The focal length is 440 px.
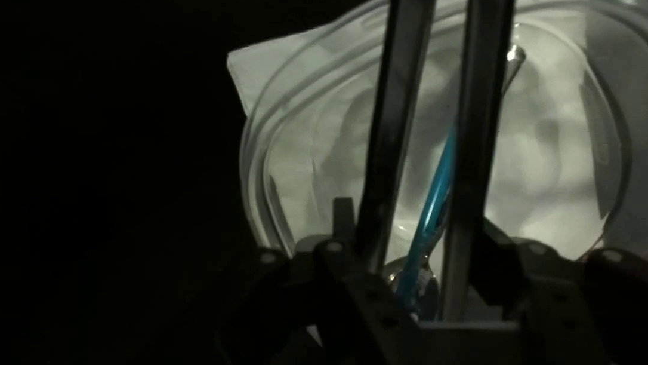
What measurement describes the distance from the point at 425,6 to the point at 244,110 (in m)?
0.14

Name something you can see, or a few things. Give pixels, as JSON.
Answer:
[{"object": "clear round container", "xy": [270, 174]}, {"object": "blue pencil", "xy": [435, 195]}, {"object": "silver spoon", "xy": [429, 290]}]

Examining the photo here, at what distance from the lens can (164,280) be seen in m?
0.31

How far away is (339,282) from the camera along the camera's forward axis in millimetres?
102

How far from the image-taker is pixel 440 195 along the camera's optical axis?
7.79 inches

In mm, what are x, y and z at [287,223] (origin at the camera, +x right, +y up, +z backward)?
(-22, -25, -261)

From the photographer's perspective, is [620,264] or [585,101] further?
[585,101]

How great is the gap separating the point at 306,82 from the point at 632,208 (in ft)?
0.62

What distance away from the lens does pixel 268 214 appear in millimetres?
171

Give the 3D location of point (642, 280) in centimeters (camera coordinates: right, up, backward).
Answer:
(7.9, -2.4, -11.0)

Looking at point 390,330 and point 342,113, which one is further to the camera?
point 342,113

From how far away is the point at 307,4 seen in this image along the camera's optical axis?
21.0cm

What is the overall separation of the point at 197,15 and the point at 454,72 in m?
0.13

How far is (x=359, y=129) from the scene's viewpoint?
0.767 feet

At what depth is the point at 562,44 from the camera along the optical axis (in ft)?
0.65

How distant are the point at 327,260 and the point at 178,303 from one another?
232mm

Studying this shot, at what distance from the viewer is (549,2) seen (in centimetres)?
12.2

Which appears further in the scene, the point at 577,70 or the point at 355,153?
the point at 355,153
